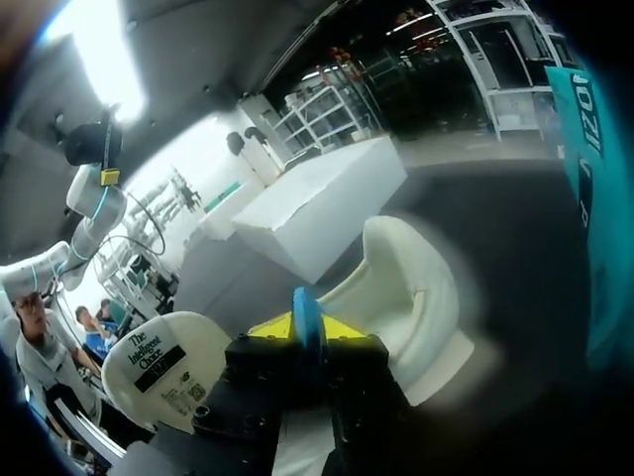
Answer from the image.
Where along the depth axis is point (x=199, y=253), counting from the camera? Approximately 111.8 centimeters
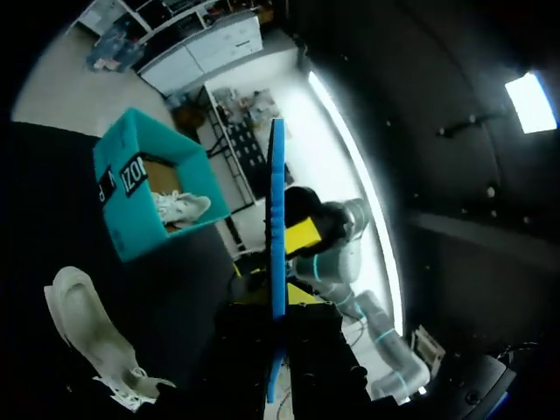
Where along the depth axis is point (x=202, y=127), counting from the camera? Approximately 300.0 centimeters
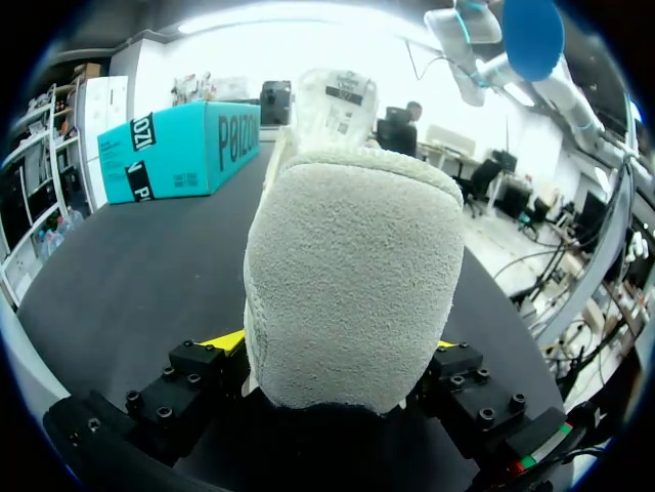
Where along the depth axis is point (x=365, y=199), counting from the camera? Approximately 5.1 centimeters
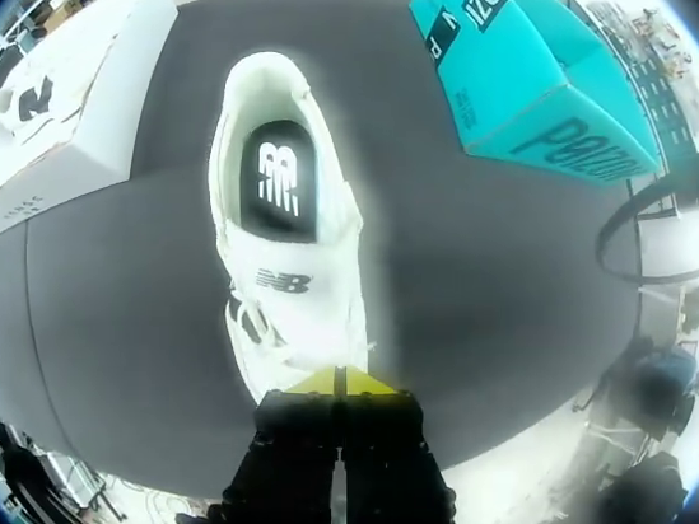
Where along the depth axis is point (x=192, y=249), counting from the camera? Approximately 21.1 centimeters
